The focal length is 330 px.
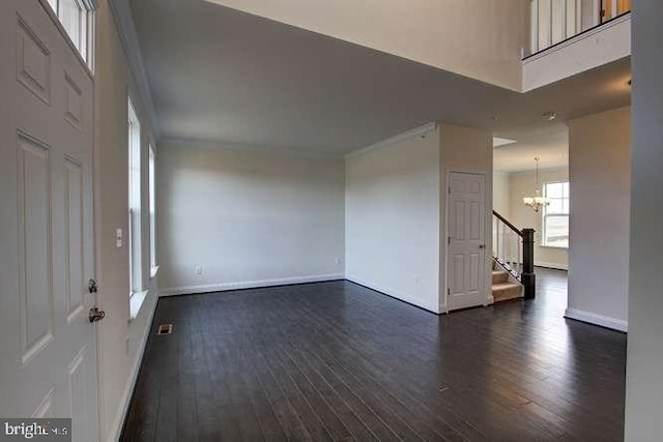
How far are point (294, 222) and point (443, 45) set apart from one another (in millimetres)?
4227

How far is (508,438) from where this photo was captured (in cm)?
202

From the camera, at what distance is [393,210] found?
5547 mm

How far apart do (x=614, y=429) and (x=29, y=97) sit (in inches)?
131

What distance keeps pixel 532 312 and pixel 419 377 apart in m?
2.85

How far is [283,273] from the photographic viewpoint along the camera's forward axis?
6434 millimetres

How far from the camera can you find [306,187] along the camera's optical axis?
6.62 m

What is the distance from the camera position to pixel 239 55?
2.73 meters

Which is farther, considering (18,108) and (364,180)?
(364,180)

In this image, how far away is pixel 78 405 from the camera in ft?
4.42

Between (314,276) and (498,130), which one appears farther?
(314,276)

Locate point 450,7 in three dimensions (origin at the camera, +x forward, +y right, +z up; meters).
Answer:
(3.19, 1.13, 2.03)

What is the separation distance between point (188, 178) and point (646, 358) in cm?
591

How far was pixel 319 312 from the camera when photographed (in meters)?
4.68

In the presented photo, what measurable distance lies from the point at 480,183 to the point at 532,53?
1.86m

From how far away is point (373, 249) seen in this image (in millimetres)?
6070

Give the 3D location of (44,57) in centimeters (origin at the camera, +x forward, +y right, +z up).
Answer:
(106, -91, 52)

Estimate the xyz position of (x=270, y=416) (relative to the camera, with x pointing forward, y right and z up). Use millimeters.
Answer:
(2242, -406, -1312)

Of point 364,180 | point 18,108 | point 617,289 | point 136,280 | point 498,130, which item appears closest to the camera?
point 18,108

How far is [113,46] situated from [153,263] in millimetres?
3489

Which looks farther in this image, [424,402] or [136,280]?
[136,280]

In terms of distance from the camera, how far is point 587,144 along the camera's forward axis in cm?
425

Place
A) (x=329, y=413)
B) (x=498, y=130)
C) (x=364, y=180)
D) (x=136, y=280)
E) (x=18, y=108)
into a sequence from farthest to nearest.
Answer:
1. (x=364, y=180)
2. (x=498, y=130)
3. (x=136, y=280)
4. (x=329, y=413)
5. (x=18, y=108)
